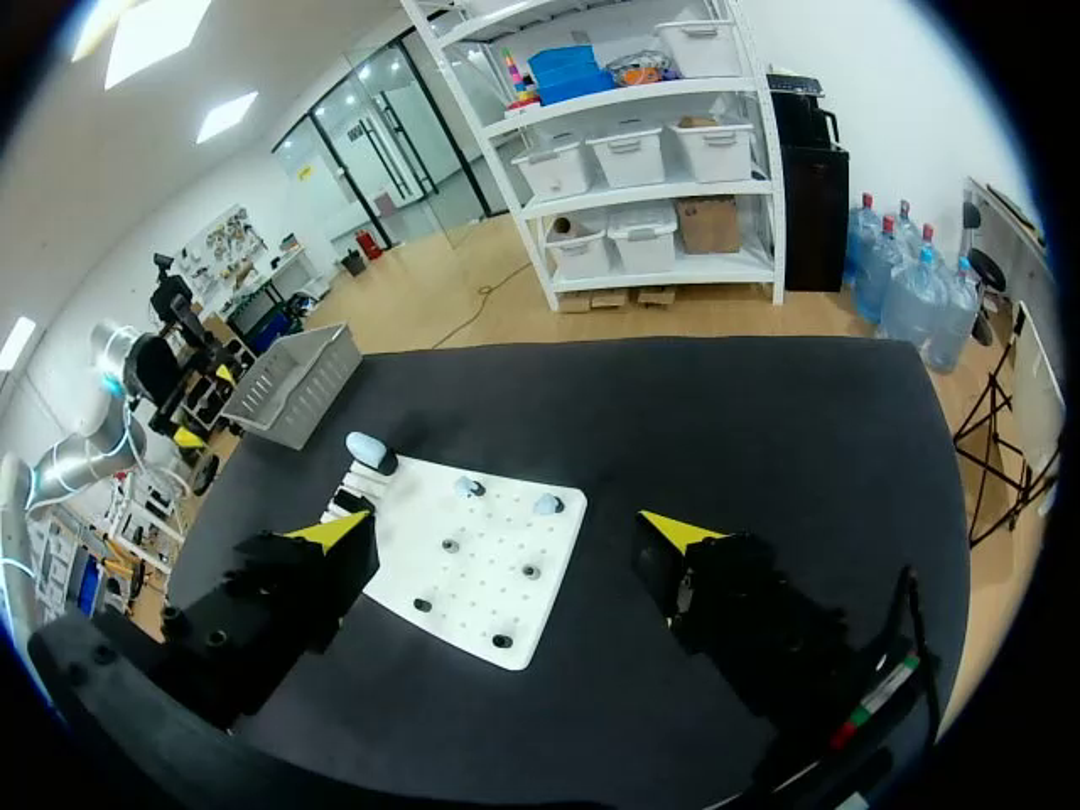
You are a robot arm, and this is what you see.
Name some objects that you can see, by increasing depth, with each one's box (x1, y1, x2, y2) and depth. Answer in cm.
1. white perforated board: [343, 456, 587, 670]; 27.8 cm
2. gray plastic basket: [223, 324, 361, 451]; 68.6 cm
3. white storage bin: [670, 123, 753, 182]; 88.5 cm
4. white storage bin: [586, 118, 665, 187]; 107.6 cm
5. white metal shelf: [521, 167, 773, 219]; 107.7 cm
6. white storage bin: [511, 133, 591, 197]; 122.1 cm
7. white metal shelf: [552, 243, 775, 294]; 126.8 cm
8. cardboard box: [677, 196, 741, 255]; 128.2 cm
9. white storage bin: [608, 201, 677, 275]; 132.0 cm
10. white storage bin: [545, 218, 613, 280]; 150.5 cm

